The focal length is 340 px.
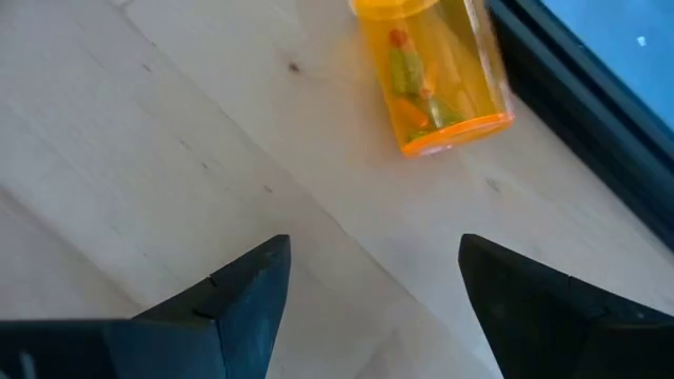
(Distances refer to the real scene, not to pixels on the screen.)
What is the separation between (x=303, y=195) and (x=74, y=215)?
7.3 cm

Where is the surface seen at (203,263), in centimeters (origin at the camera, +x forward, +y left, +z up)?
(11.5, 4.6, -2.4)

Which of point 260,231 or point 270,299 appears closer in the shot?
point 270,299

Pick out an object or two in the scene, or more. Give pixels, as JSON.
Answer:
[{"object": "orange bottle", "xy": [434, 72]}]

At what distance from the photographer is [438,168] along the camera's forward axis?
14.3cm

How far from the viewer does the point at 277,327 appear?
0.093 metres

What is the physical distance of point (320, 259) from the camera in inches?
4.95

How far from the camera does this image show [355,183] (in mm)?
133

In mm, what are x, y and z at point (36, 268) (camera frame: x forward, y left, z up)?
(102, 92, -23)

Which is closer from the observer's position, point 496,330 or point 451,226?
point 496,330

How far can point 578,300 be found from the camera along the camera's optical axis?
0.064 meters

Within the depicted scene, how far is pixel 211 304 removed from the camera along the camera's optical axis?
0.205 ft

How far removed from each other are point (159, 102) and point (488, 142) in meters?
0.133

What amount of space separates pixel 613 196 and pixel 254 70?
172mm

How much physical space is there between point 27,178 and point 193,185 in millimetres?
48

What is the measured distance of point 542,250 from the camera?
0.152 meters

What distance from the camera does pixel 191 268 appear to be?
114 millimetres
